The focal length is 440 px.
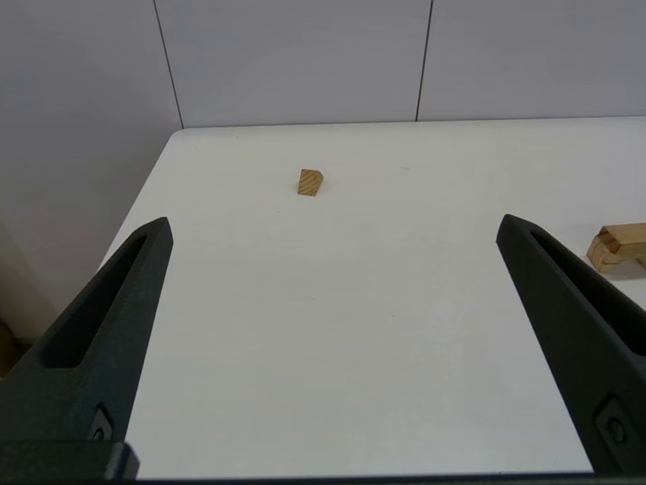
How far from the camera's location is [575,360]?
0.092 m

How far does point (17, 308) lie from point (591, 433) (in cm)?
137.7

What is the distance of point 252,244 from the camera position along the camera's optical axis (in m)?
0.498

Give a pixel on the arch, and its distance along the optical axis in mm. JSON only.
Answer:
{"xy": [602, 256], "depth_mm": 450}

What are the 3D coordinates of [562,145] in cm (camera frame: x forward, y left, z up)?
(67.5, -36.6, 14.9)

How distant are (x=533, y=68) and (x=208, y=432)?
2.286 feet

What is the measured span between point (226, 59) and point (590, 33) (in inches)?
21.68

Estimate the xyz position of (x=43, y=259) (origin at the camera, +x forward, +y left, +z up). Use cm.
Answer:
(92.9, 61.5, -3.6)

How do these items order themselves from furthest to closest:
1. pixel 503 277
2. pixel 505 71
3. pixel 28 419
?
pixel 505 71 > pixel 503 277 > pixel 28 419

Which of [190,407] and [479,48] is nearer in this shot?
[190,407]

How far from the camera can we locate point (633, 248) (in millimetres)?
436

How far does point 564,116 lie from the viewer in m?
0.749

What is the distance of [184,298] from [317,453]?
0.674 ft

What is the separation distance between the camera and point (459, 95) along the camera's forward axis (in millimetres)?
720

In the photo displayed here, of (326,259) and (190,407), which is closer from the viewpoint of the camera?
(190,407)

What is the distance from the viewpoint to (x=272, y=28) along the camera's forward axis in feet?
2.113

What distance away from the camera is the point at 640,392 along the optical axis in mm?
73

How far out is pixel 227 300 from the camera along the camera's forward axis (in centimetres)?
43.1

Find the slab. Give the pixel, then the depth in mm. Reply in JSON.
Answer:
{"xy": [641, 236], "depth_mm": 436}
